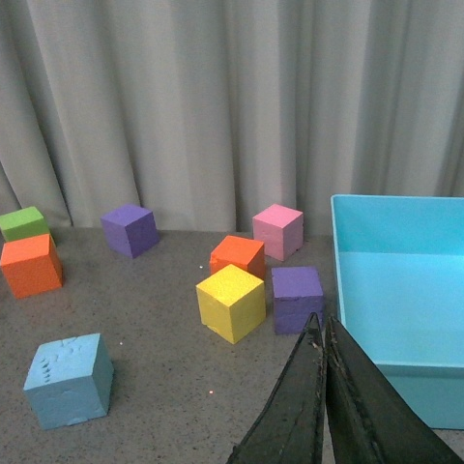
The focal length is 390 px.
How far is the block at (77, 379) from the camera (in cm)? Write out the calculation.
Physical size ≈ 8.4 cm
Edge pixels: (23, 390), (112, 373)
Apparent size = sqrt((112 - 23)^2 + (390 - 373)^2) = 91 px
Depth = focal length * physical size / apparent size = 390 * 8.4 / 91 = 36.0 cm
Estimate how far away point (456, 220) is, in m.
0.598
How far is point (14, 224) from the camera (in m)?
0.609
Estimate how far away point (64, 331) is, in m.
0.489
